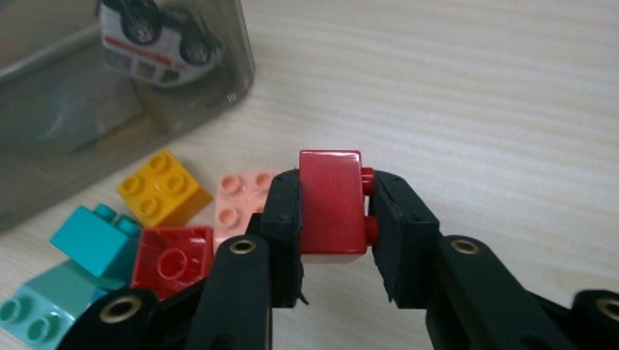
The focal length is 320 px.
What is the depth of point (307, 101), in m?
0.190
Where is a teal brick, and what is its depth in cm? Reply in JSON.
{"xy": [97, 236], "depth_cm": 13.4}
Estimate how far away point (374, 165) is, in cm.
16.9
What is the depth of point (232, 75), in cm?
17.0
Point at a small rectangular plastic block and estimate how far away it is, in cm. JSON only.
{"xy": [164, 196], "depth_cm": 15.2}
